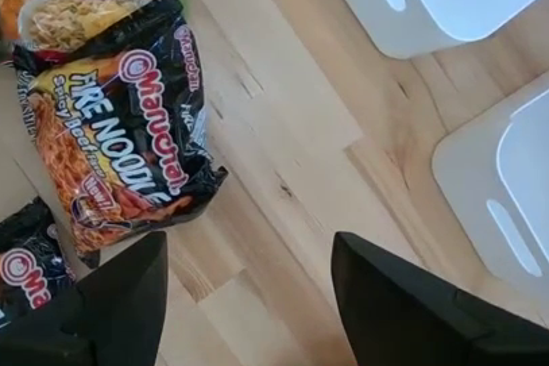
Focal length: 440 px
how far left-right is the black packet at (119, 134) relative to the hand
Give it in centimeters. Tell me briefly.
Close to 6.7 cm left.

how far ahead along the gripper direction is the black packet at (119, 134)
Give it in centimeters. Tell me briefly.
Something like 16.5 cm.

